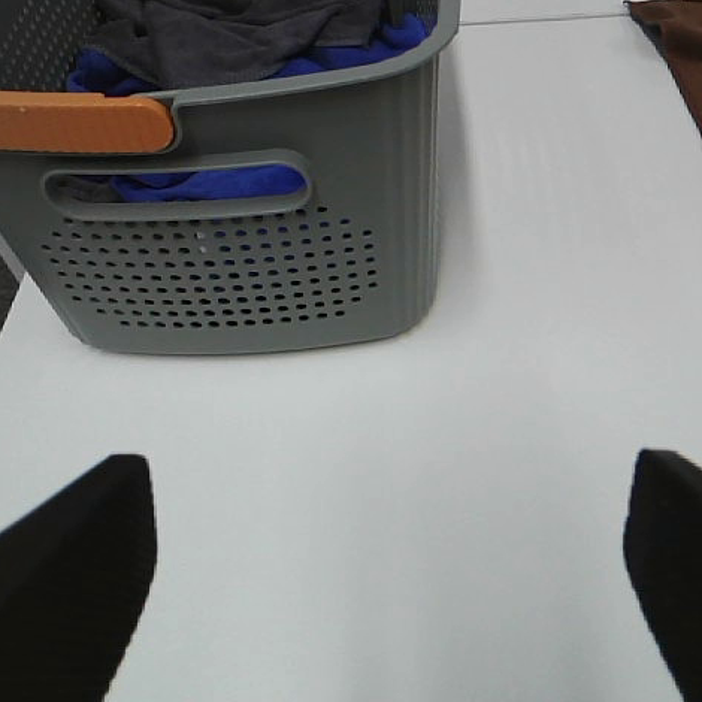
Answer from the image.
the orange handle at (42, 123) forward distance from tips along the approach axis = 21 cm
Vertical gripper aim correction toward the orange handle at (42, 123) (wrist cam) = up
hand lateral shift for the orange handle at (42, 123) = 14 cm to the left
